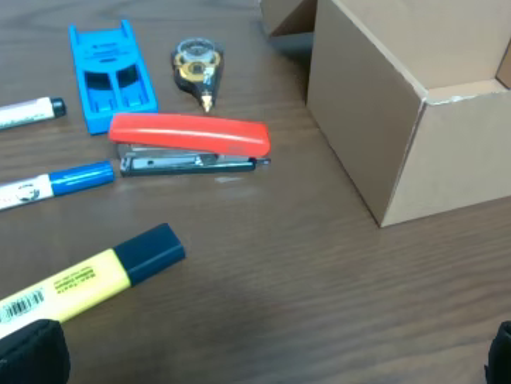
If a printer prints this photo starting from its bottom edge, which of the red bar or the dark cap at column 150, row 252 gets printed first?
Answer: the dark cap
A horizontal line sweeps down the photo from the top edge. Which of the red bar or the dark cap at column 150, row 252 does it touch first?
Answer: the red bar
